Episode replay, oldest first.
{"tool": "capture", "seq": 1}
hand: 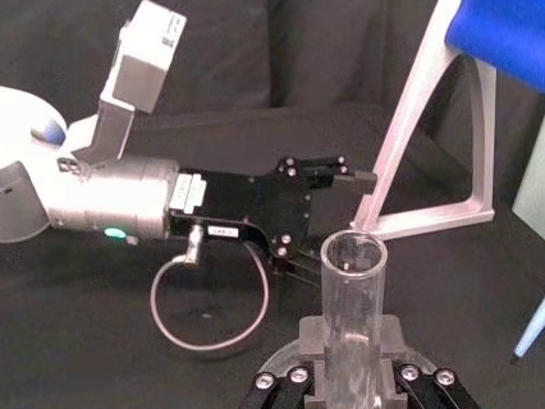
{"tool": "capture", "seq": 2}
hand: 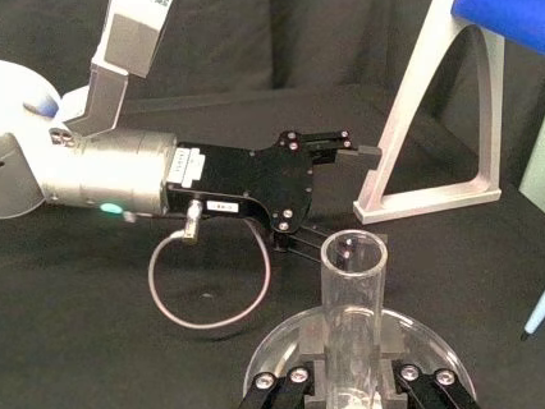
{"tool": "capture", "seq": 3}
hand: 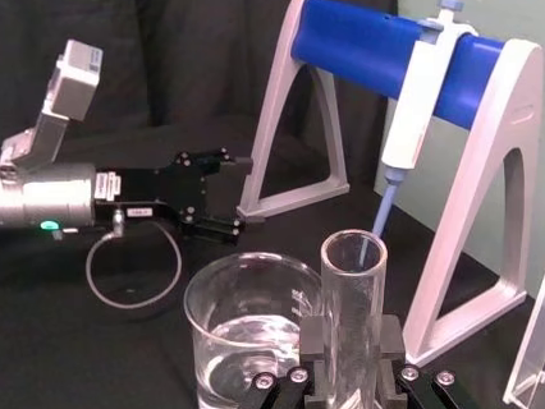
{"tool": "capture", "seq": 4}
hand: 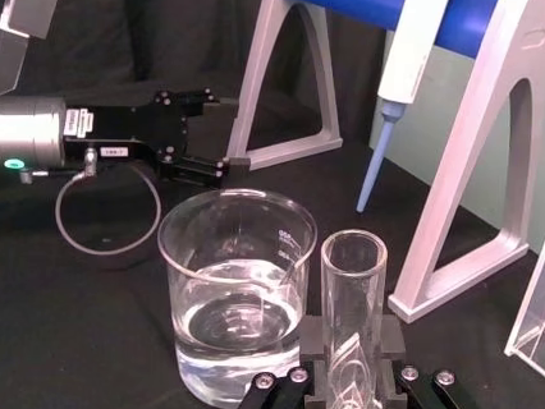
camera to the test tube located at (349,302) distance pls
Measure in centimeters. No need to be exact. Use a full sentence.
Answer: Along the camera's viewing axis, the test tube located at (349,302) is 13 centimetres out.
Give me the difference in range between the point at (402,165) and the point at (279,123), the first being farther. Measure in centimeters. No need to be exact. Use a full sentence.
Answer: Compared with the point at (279,123), the point at (402,165) is farther from the lens by 34 centimetres.
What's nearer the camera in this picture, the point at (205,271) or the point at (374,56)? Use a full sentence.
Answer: Between the point at (205,271) and the point at (374,56), the one more in the foreground is the point at (205,271).
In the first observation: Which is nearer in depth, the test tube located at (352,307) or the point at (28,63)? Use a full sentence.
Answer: Checking the test tube located at (352,307) against the point at (28,63), the one with less depth is the test tube located at (352,307).
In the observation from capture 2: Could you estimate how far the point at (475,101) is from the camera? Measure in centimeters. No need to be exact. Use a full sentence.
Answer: The range from the camera to the point at (475,101) is 86 centimetres.
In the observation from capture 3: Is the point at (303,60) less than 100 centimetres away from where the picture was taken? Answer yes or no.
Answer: Yes
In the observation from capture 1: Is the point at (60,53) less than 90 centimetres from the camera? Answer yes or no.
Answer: Yes
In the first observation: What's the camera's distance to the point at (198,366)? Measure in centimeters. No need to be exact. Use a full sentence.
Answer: The range from the camera to the point at (198,366) is 39 centimetres.
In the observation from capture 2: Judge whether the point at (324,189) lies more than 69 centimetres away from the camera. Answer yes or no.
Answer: No
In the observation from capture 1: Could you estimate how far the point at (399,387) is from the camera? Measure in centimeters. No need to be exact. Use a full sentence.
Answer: The depth at the point at (399,387) is 14 centimetres.
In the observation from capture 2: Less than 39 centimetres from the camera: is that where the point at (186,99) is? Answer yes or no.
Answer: No
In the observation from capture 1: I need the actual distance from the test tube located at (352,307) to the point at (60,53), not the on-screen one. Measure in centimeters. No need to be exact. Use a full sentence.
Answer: The distance of the test tube located at (352,307) from the point at (60,53) is about 70 centimetres.
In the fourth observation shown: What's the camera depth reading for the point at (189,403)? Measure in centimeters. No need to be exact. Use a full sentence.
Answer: The z-distance from the camera to the point at (189,403) is 35 centimetres.
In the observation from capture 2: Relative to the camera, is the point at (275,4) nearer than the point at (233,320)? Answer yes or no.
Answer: No
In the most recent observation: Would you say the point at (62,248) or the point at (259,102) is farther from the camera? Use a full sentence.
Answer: Comparing the point at (259,102) and the point at (62,248), the more distant object is the point at (259,102).
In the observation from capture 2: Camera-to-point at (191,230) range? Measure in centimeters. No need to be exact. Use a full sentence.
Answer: The distance from the camera to the point at (191,230) is 33 centimetres.
